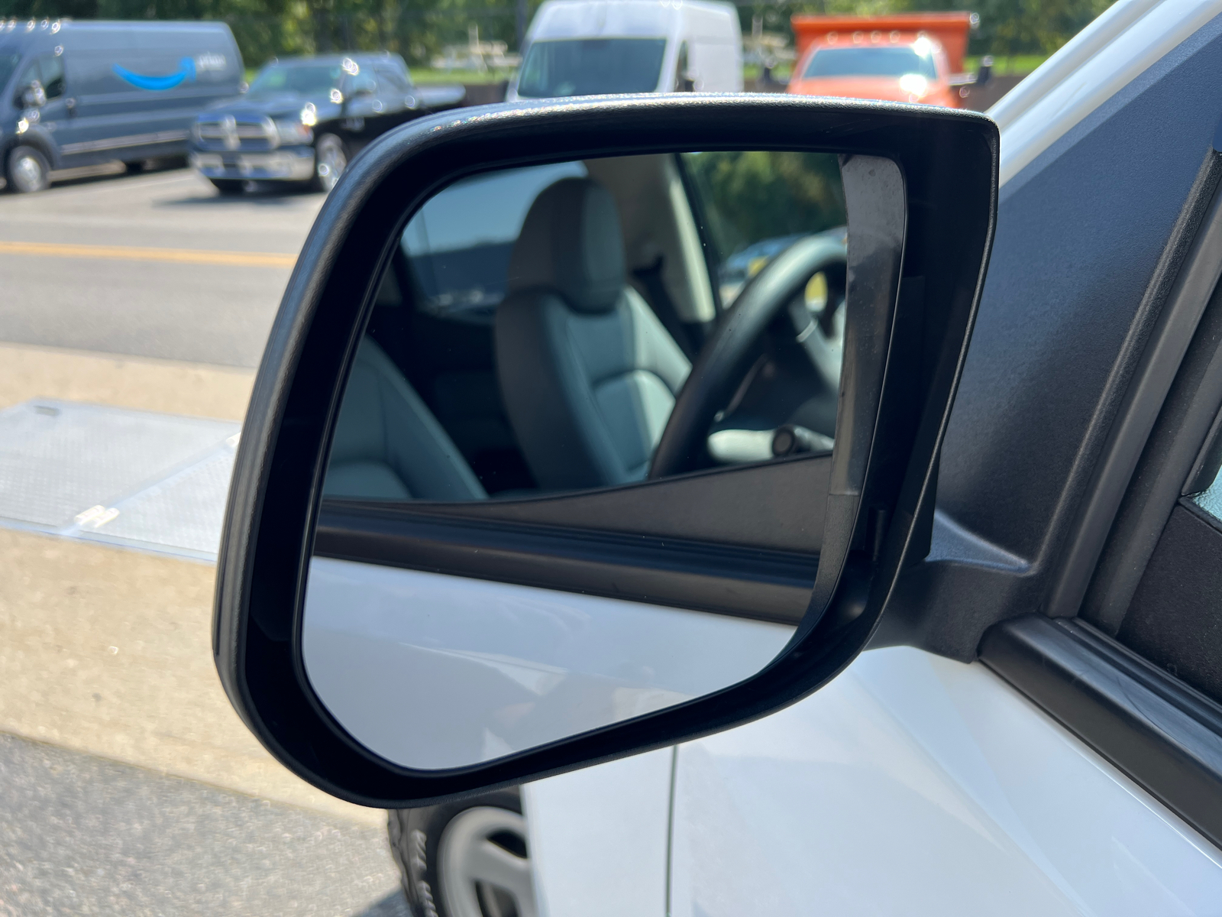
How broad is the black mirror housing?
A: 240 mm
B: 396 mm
A
